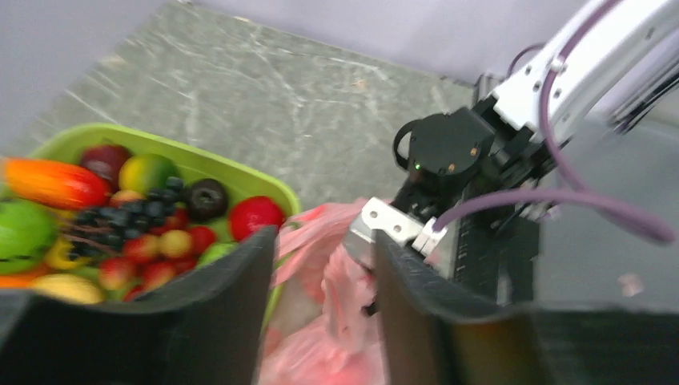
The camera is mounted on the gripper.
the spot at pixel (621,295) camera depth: 51cm.
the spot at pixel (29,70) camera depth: 53cm.
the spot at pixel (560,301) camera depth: 49cm.
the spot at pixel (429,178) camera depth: 28cm.
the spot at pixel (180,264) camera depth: 41cm.
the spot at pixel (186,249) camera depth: 40cm.
